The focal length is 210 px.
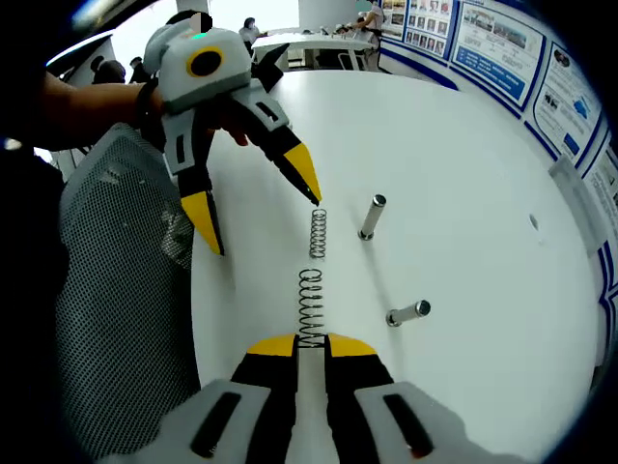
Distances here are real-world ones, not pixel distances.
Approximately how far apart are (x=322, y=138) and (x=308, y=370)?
30.8cm

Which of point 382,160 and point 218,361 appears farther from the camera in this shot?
point 382,160

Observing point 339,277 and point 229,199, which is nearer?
point 339,277

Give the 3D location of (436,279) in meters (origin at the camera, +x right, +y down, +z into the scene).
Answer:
(0.132, 0.044, 0.186)

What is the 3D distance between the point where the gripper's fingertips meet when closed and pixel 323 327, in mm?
45

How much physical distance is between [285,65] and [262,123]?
2.304m

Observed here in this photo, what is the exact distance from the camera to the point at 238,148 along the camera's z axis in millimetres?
289

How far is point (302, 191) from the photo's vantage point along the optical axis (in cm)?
15.8

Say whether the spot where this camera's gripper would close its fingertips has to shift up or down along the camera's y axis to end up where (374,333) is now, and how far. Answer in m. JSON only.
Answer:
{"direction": "down", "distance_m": 0.024}

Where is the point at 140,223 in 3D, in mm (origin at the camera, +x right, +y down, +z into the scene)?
(-192, -17, 167)

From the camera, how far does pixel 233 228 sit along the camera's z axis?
0.217 meters

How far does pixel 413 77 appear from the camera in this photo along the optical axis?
2115mm

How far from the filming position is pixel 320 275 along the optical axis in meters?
0.190

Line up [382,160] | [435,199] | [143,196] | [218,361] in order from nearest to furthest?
[218,361] → [143,196] → [435,199] → [382,160]

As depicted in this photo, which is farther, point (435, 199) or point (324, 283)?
point (435, 199)

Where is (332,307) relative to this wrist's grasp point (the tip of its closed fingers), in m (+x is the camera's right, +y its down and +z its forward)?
(0.014, 0.001, 0.050)

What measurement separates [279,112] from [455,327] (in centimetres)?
26.5

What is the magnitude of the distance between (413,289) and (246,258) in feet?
0.563

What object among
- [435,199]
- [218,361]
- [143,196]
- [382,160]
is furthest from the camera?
[382,160]

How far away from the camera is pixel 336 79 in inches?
18.15

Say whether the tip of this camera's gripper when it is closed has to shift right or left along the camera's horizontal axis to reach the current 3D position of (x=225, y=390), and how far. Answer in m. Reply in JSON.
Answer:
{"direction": "left", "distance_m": 0.032}

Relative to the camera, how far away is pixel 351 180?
0.819ft

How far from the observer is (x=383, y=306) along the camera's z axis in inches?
6.89

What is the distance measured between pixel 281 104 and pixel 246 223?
0.308 meters

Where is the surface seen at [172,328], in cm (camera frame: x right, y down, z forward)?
(-14.8, 9.5, 16.3)

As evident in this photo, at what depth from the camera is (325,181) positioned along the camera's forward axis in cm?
24.8

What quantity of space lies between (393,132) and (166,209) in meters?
0.377
